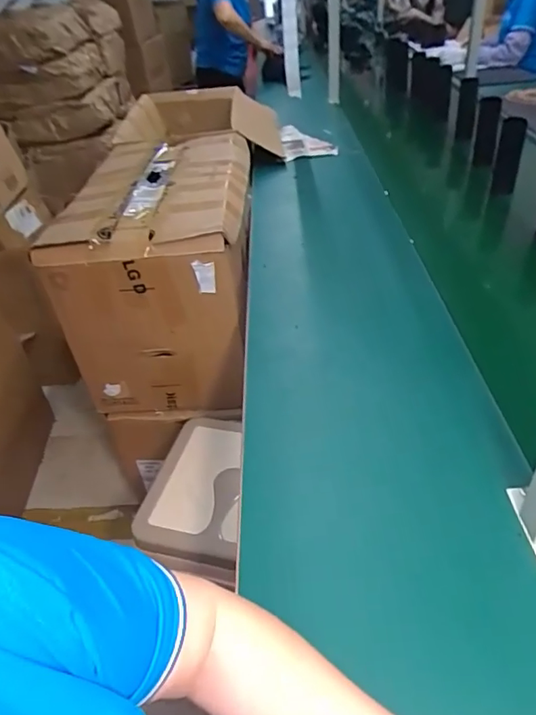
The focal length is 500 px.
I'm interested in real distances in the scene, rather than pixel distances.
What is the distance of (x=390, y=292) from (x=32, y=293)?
4.145 ft

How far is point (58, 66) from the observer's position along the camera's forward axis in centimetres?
225.6

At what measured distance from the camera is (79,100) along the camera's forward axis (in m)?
2.359

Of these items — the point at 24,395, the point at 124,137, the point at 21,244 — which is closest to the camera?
the point at 124,137

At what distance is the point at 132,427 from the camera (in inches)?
48.02

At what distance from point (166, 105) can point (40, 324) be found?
3.368 feet

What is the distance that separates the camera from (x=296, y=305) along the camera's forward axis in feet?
3.295

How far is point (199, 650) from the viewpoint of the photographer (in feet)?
1.154

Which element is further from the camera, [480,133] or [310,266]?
[480,133]

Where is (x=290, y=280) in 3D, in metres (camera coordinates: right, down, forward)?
(0.047, -0.159, 1.043)

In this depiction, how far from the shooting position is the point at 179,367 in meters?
1.095

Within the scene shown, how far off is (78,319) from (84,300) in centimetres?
5.2

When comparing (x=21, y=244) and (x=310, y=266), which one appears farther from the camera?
(x=21, y=244)

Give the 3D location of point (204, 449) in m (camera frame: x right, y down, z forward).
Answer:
(-0.128, 0.184, 1.004)

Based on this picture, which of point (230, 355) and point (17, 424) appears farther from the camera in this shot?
point (17, 424)

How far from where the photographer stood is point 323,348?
0.927m

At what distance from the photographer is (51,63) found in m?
2.236

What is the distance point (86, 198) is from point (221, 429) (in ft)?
1.982

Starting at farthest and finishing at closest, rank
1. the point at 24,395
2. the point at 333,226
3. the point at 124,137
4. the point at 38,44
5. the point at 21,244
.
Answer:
the point at 38,44, the point at 24,395, the point at 21,244, the point at 124,137, the point at 333,226

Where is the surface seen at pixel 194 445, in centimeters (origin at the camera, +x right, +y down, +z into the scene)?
(-14.8, 17.7, 101.5)

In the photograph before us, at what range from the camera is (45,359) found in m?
1.848

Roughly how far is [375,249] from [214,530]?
2.062 ft

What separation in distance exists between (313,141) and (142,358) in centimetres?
104.2
